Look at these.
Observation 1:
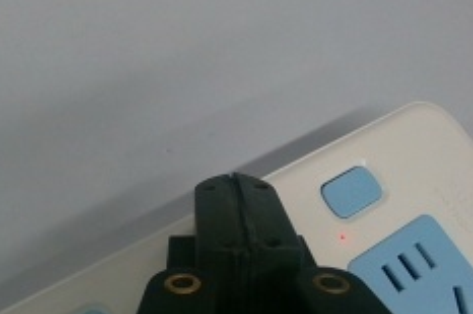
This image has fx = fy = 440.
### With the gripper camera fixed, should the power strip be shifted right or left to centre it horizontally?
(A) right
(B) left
(B)

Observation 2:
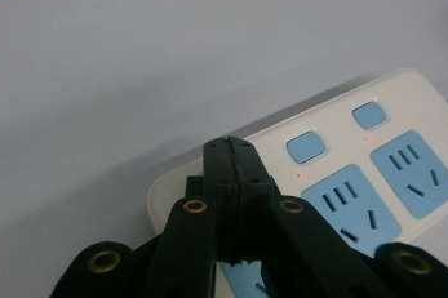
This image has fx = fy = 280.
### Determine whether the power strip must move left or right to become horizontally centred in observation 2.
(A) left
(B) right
(A)

